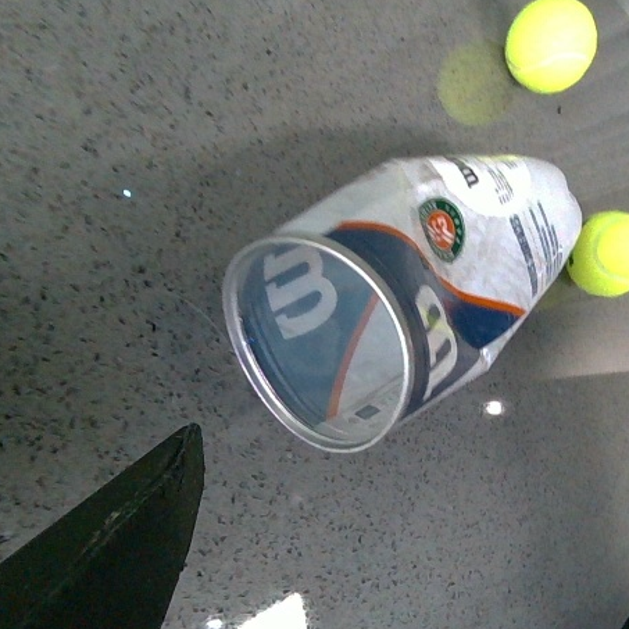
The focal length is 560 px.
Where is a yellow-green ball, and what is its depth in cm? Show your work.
Pixel: (551, 36)
Edge pixels: (515, 19), (588, 67)
Span in pixels = √((588 − 515)² + (67 − 19)²) = 87 px
True span ≈ 6.6 cm
Distance from the camera = focal length × true span ÷ span in pixels = 560 × 6.6 ÷ 87 = 42.5 cm
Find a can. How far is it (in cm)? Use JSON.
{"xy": [385, 297], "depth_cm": 16.1}
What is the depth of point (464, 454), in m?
0.311
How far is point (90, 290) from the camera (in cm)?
16.9
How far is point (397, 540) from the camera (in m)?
0.257
